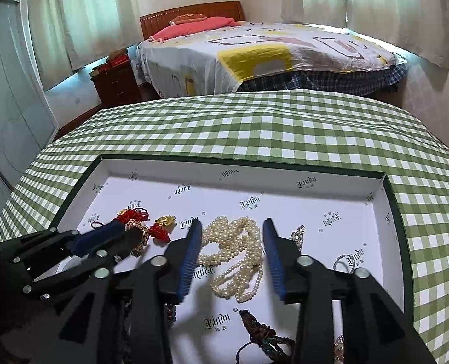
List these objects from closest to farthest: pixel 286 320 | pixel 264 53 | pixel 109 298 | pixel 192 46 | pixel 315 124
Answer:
pixel 109 298
pixel 286 320
pixel 315 124
pixel 264 53
pixel 192 46

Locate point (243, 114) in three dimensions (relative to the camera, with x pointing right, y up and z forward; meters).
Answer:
(0.027, 0.099, 0.272)

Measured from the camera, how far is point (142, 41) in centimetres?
160.2

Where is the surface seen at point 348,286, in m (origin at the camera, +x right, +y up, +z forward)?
(0.051, -0.044, 0.060)

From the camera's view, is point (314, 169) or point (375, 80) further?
point (375, 80)

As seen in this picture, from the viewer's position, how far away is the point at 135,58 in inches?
67.63

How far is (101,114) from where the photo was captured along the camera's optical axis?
47.5 centimetres

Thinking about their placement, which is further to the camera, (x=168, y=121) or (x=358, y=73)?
(x=358, y=73)

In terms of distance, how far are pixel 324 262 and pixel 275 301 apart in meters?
0.05

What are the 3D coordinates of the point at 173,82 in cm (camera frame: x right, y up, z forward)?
(-23.1, 44.1, 76.2)

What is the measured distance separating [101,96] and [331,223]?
2219 millimetres

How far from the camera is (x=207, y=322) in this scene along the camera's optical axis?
113 mm

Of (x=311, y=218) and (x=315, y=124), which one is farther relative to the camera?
(x=315, y=124)

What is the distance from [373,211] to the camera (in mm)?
145

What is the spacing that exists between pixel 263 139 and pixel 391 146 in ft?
0.61

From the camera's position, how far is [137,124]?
1.087 ft

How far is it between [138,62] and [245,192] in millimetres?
2242

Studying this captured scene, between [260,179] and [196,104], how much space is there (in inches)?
9.90

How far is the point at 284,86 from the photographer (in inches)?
19.18

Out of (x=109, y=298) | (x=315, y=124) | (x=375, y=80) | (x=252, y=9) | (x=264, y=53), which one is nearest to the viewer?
(x=109, y=298)

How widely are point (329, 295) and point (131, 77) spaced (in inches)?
86.45

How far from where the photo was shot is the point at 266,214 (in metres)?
0.17

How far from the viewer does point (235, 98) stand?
363mm
